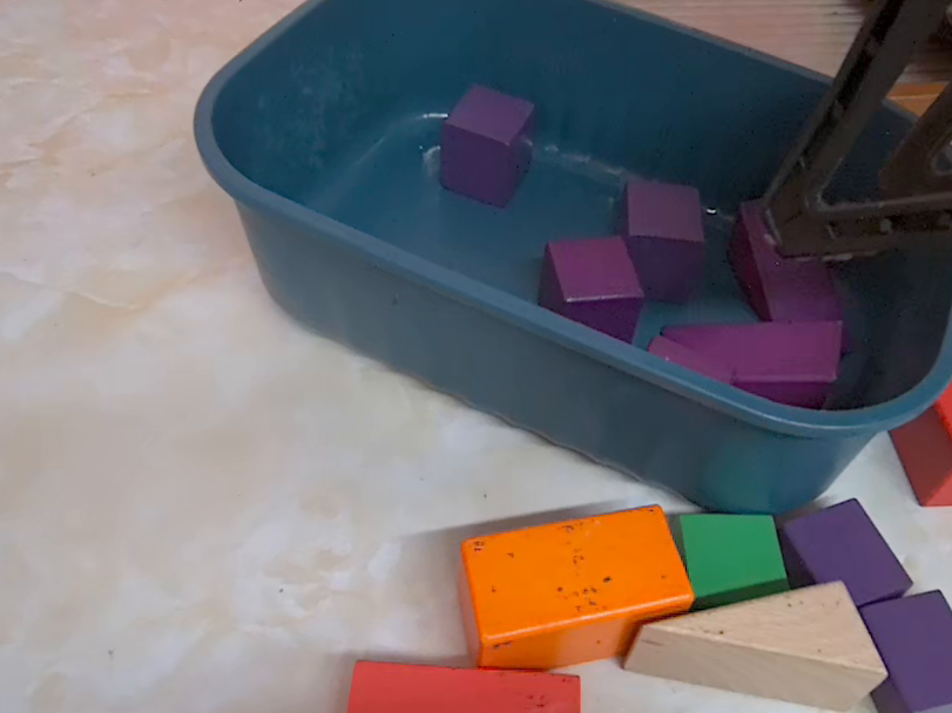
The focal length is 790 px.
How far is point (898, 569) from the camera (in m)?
0.237
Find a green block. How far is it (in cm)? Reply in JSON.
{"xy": [728, 543], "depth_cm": 23.7}
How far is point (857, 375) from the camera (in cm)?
28.5
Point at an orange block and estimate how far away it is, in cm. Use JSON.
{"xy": [564, 583], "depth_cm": 20.8}
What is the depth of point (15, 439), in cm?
24.9
